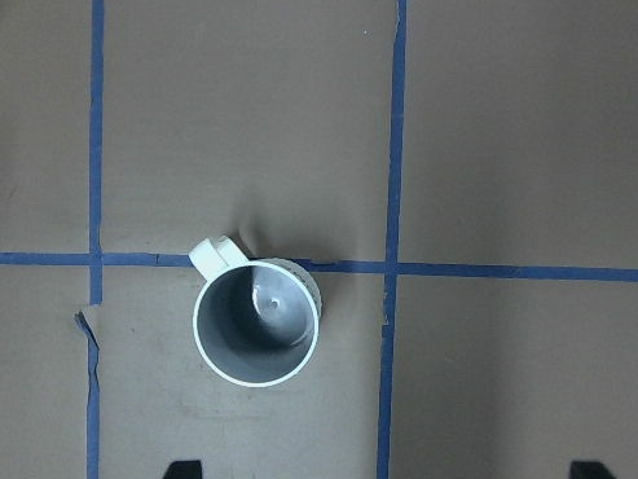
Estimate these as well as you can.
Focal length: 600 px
point [536, 373] depth estimate (centimeters): 47.7
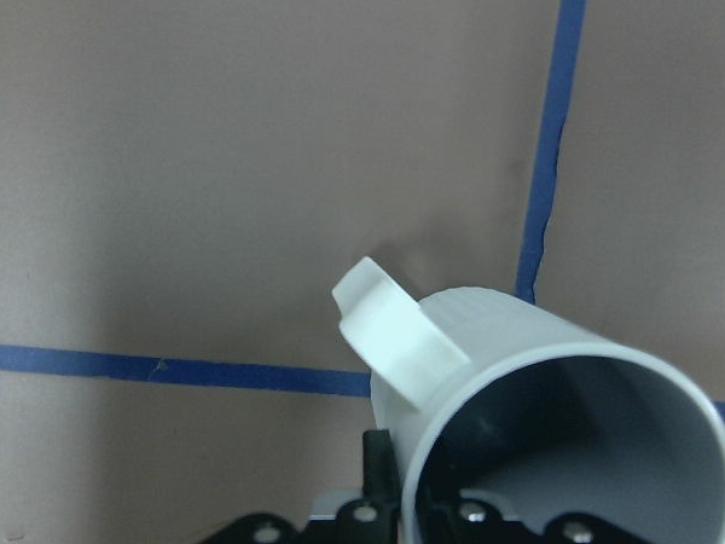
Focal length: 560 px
point [650, 125] depth estimate (centimeters): 22.0
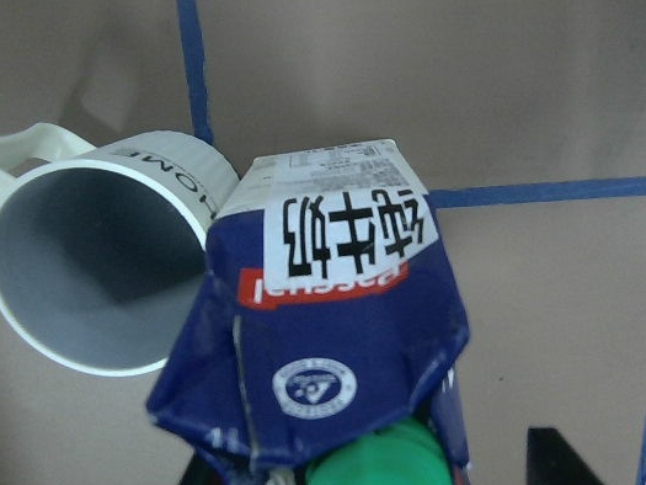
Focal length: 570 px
point [38, 11] depth estimate (centimeters): 26.7
